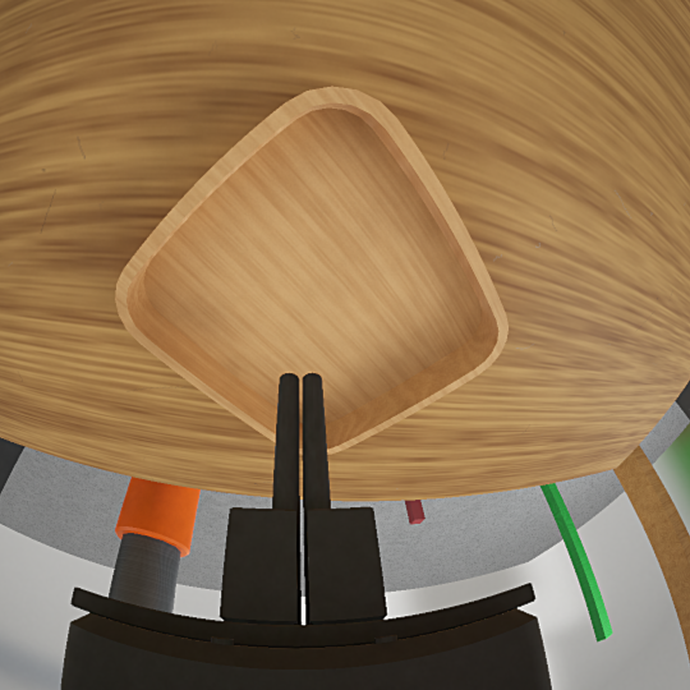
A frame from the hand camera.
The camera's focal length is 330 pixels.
The sideways correction needed to align the end effector with the tray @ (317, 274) is 8 mm to the right.
Relative to my fingers, pixel (652, 297) is on my right.
Pixel (235, 307) sits 44 mm from the gripper's fingertips.
For alignment with pixel (451, 65), the direction of travel is right.
The forward offset of the tray from the gripper's fingertips along the approach axis is 26 mm.
